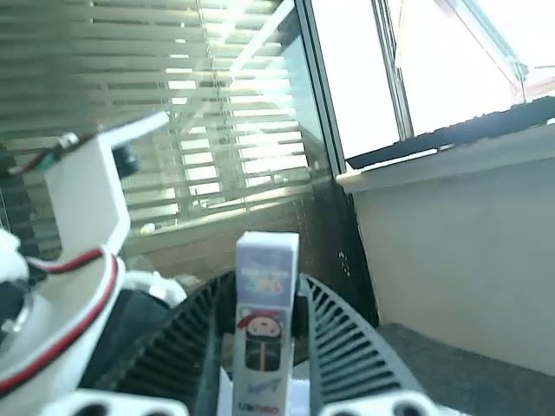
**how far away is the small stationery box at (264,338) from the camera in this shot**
114 mm.

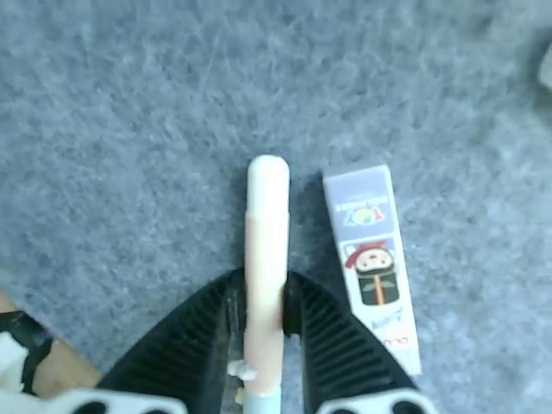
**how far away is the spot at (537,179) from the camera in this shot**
107 mm.

